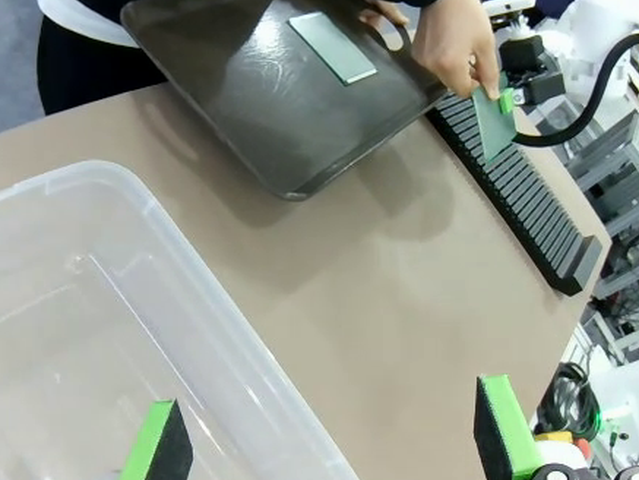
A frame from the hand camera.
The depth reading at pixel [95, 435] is 385 mm.
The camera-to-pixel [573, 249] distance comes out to 1110 mm.
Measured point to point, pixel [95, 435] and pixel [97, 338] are 88 mm apart.
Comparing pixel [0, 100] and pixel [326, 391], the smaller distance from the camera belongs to pixel [326, 391].
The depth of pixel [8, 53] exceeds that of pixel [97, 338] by 912 mm.
